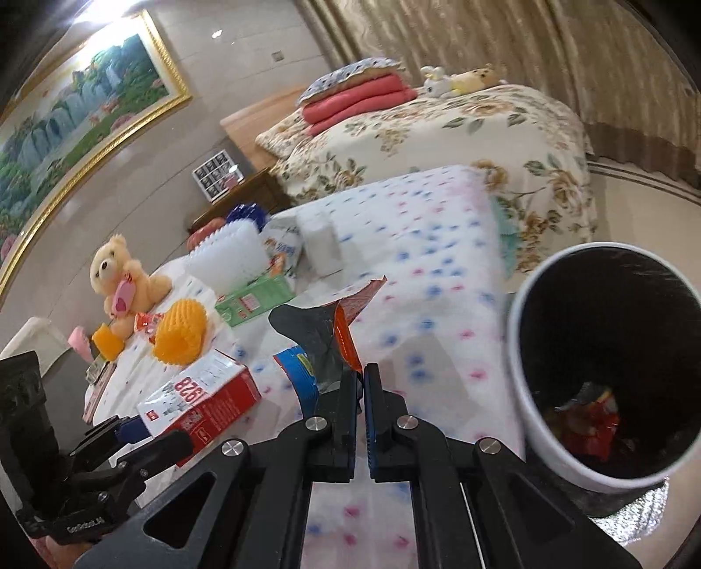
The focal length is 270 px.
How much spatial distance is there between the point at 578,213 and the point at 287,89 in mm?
2040

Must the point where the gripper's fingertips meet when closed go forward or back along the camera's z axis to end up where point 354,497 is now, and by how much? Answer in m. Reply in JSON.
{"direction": "back", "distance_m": 0.020}

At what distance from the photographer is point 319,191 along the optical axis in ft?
4.02

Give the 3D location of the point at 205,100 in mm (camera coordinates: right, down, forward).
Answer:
(-984, -1305, 1184)

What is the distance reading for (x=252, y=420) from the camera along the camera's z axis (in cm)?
16.9

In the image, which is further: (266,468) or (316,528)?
(316,528)

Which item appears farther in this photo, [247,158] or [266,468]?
[247,158]

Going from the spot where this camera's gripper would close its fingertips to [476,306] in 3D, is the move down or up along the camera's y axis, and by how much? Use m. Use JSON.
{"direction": "up", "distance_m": 0.033}

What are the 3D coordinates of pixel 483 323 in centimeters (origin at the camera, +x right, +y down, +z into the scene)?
(7.8, 1.4, 15.3)

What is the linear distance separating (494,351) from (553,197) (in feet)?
2.19

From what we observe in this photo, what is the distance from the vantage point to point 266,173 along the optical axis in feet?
4.27

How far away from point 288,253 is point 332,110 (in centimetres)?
124.5

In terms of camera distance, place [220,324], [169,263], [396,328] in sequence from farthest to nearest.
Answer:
[169,263] → [220,324] → [396,328]

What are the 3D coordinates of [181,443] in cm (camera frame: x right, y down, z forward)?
(-9.9, 8.1, 11.3)

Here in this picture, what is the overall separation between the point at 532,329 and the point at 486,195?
188 mm

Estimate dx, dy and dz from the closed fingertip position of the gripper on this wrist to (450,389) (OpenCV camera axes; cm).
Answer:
(5.0, 1.1, 0.4)

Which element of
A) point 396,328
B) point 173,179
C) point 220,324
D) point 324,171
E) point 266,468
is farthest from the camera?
point 173,179

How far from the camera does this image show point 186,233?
1.41 m

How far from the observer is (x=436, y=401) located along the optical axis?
132 millimetres

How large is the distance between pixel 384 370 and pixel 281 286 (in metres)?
0.13

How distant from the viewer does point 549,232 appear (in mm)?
602

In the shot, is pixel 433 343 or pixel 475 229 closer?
pixel 433 343

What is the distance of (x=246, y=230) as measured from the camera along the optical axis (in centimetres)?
21.9

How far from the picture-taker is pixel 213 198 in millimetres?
1318

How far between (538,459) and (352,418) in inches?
4.92

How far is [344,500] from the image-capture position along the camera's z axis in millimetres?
109

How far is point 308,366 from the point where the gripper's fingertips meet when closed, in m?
0.03
